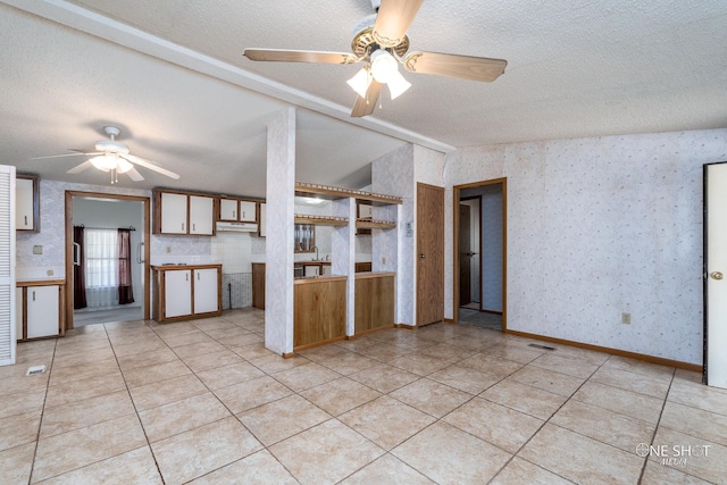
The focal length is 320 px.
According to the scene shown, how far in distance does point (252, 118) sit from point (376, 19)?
253 centimetres

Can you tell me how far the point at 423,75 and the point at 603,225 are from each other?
2.77 m

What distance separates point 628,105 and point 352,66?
2.55m

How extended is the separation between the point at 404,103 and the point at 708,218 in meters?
2.98

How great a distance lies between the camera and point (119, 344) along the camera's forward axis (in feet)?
13.0

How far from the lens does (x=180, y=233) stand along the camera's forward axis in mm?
5418

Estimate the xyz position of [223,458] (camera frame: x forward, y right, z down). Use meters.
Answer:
(1.81, -0.80, 1.23)

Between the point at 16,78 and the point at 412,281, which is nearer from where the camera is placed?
the point at 16,78

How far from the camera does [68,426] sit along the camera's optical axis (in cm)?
213

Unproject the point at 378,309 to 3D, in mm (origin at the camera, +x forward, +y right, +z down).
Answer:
(4570, 220, 961)

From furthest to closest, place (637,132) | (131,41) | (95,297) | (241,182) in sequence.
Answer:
(95,297)
(241,182)
(637,132)
(131,41)

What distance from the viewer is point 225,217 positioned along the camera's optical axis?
5.84 meters

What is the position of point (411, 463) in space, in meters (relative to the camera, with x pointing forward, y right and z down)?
(1.77, 0.27, 1.23)

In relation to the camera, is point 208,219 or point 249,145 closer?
point 249,145

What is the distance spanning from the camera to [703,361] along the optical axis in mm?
2840

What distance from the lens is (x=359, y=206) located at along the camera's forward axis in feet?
18.5

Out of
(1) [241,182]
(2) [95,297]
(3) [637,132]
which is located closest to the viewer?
(3) [637,132]

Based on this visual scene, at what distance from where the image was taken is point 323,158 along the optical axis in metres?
4.90

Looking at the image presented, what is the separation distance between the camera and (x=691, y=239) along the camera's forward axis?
10.5 feet

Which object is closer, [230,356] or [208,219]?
[230,356]

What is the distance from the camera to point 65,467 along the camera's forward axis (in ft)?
5.71

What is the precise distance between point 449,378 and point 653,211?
2.84m

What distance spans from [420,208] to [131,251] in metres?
6.93
